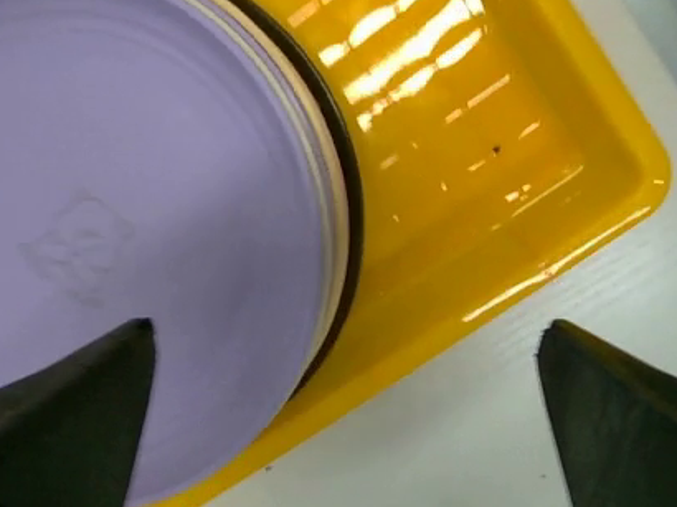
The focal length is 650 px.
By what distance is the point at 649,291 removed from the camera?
12.38 inches

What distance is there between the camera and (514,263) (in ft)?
0.884

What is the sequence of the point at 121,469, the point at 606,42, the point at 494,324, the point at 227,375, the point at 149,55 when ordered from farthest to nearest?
the point at 494,324 → the point at 606,42 → the point at 227,375 → the point at 149,55 → the point at 121,469

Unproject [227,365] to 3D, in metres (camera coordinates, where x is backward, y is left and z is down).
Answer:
(-0.244, 0.041, 0.042)

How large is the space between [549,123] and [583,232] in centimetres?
6.5

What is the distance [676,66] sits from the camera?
299mm

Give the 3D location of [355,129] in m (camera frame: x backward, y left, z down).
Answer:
(-0.305, -0.008, -0.058)

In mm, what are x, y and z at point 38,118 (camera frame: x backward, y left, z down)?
(-241, 111, -50)

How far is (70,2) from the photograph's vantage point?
21.9 cm

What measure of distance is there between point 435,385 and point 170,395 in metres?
0.139

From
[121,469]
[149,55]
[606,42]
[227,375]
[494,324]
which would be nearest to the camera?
[121,469]

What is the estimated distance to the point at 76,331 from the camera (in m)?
0.257

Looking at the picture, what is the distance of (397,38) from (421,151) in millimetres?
53

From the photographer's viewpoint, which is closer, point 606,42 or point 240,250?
point 240,250

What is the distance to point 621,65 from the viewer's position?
293 millimetres

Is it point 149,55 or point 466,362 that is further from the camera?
point 466,362

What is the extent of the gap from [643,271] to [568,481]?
21.3cm

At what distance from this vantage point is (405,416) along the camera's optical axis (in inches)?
13.30

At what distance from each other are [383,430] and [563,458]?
8.44 inches

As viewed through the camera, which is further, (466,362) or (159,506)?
(466,362)

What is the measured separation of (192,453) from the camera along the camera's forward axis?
24.4 centimetres

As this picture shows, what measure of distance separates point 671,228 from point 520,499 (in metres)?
0.160

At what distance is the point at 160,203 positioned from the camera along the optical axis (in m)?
0.241
